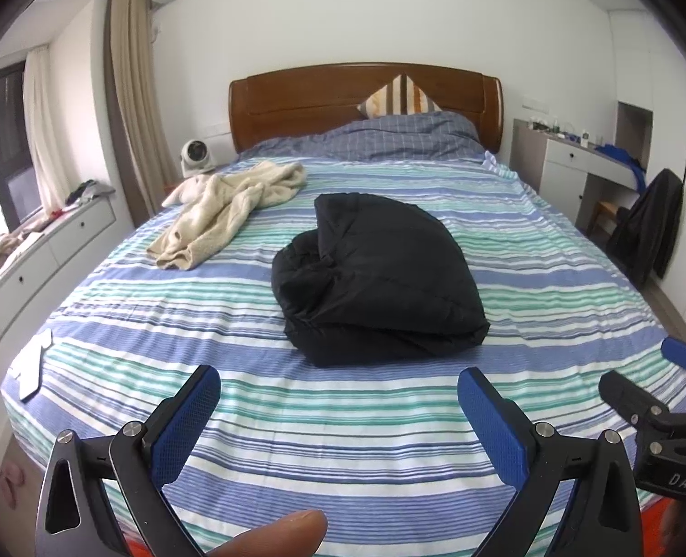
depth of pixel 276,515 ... 18.6 cm
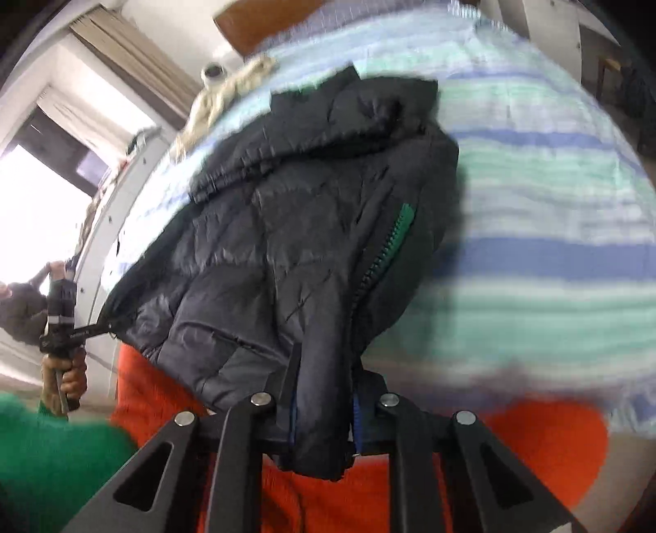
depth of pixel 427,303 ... 20.0 cm
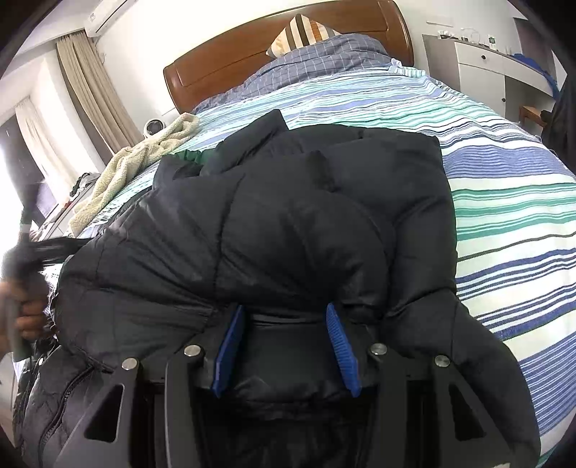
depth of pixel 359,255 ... 10.2 cm
